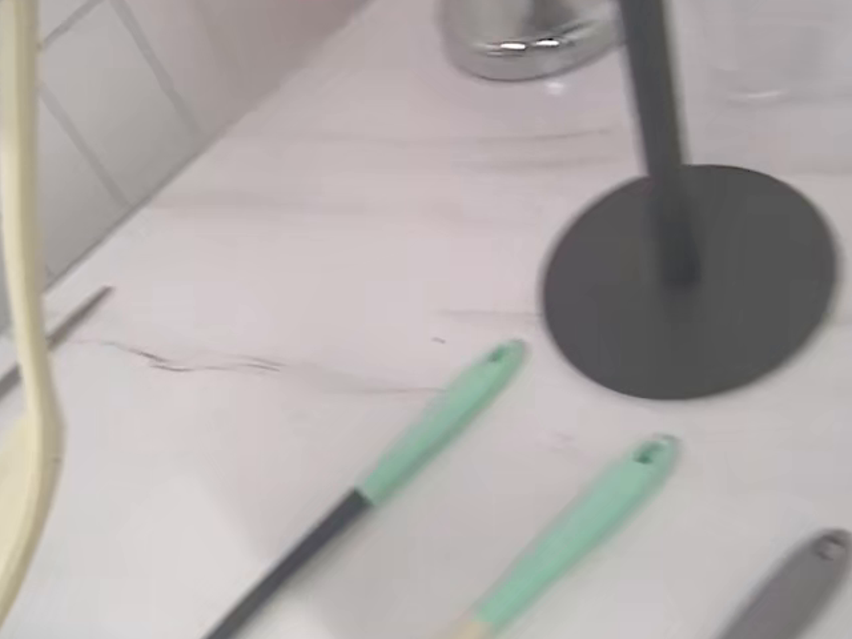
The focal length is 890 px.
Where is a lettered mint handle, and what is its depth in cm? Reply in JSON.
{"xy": [625, 483], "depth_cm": 39.5}
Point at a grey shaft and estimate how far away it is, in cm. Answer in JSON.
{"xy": [794, 594], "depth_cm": 34.6}
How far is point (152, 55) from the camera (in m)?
0.696
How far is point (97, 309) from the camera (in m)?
0.612
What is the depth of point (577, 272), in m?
0.471
